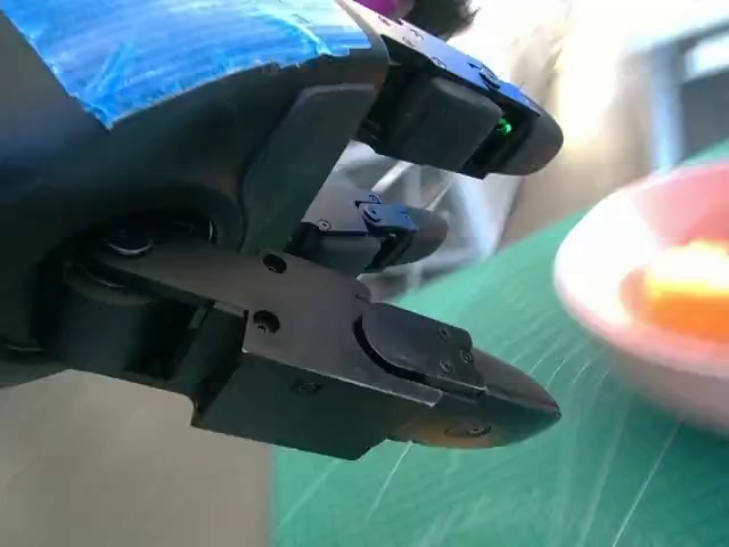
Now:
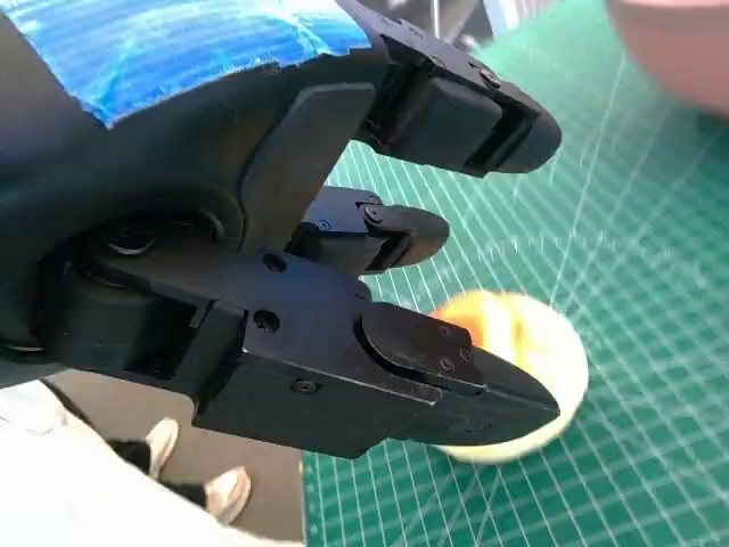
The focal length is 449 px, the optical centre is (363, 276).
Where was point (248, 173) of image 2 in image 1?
on the gripper
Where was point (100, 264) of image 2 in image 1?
on the gripper
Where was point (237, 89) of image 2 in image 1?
on the gripper
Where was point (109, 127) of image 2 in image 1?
on the gripper
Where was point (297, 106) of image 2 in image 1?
on the gripper
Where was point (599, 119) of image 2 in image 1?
[586, 372]
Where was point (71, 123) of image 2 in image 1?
on the gripper
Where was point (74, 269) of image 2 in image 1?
on the gripper
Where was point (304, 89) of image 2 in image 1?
on the gripper
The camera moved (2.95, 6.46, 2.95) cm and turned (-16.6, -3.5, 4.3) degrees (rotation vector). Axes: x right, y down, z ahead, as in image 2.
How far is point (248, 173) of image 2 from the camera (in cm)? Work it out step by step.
In image 1: it moves with the camera, so can't triangulate
Estimated depth: about 6.6 cm
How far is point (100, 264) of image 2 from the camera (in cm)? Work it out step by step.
In image 1: it moves with the camera, so can't triangulate
Estimated depth: about 5.6 cm
